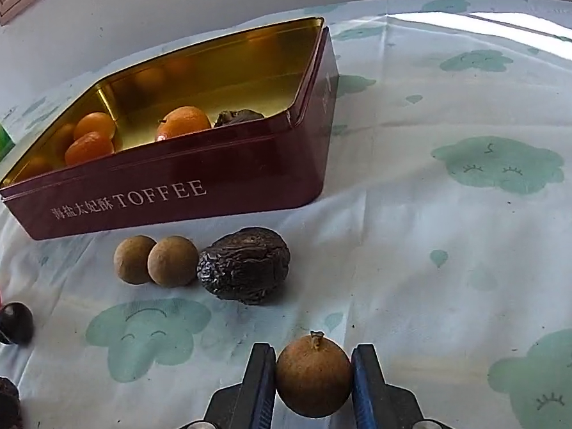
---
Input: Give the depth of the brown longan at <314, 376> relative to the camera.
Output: 10.6 cm
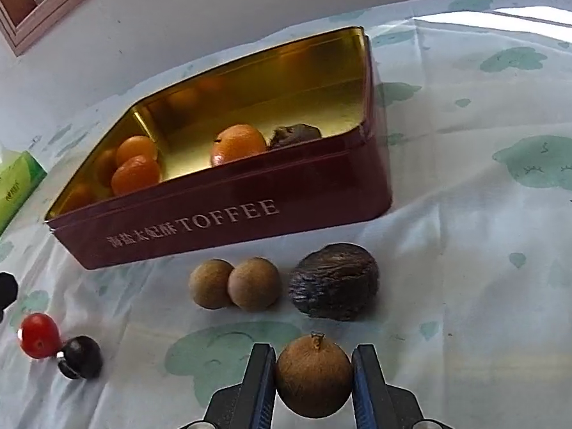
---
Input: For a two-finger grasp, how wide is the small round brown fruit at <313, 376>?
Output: 2.4 cm
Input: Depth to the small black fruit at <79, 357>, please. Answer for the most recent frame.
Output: 18.1 cm
